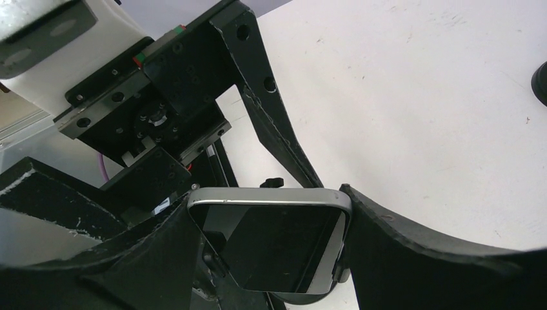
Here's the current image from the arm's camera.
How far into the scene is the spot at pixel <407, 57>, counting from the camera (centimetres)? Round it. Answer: 48 cm
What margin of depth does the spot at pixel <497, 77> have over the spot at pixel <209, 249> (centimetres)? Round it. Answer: 29 cm
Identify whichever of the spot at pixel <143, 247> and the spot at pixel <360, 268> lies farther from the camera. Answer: The spot at pixel <360, 268>
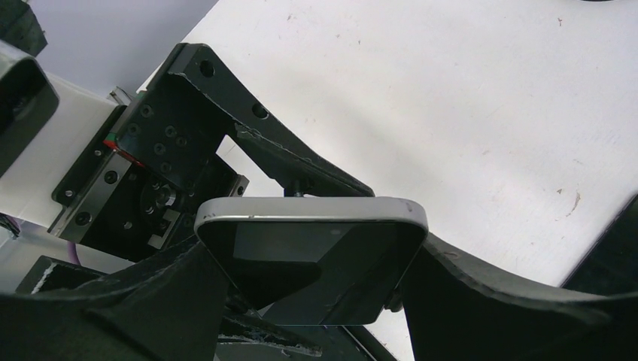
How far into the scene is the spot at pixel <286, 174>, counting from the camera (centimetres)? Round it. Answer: 19 cm
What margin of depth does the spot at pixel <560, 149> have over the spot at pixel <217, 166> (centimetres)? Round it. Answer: 15 cm
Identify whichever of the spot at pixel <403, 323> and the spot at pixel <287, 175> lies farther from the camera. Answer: The spot at pixel <403, 323>
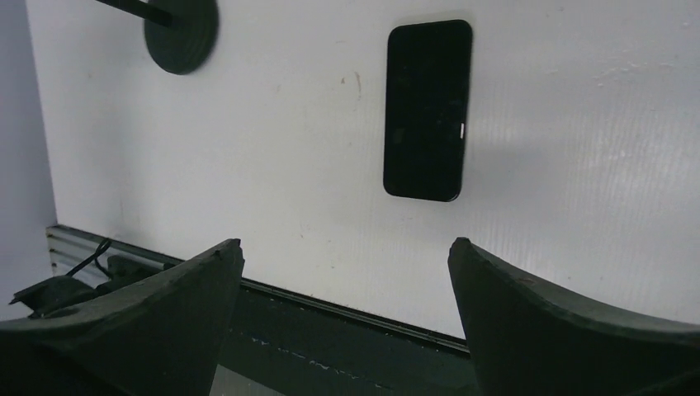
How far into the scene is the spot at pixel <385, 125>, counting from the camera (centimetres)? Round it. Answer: 33 cm
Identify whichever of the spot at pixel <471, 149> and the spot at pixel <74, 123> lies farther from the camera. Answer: The spot at pixel <74, 123>
